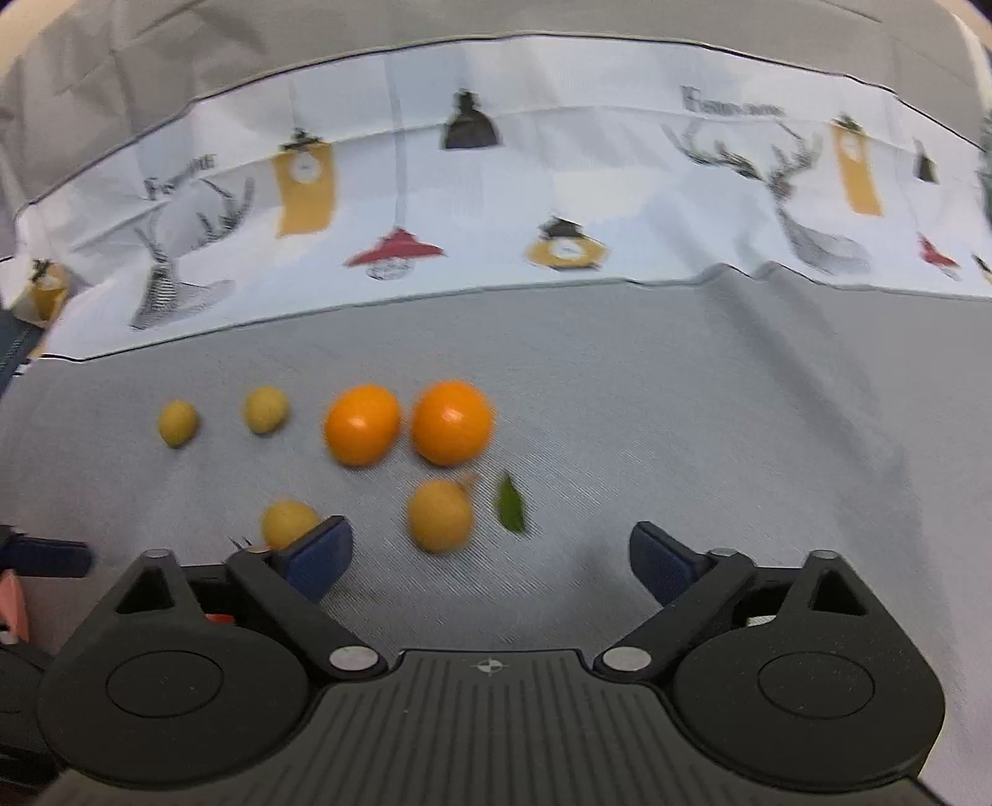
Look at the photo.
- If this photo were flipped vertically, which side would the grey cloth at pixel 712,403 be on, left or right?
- Right
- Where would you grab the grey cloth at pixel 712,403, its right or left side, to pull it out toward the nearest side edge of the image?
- Right
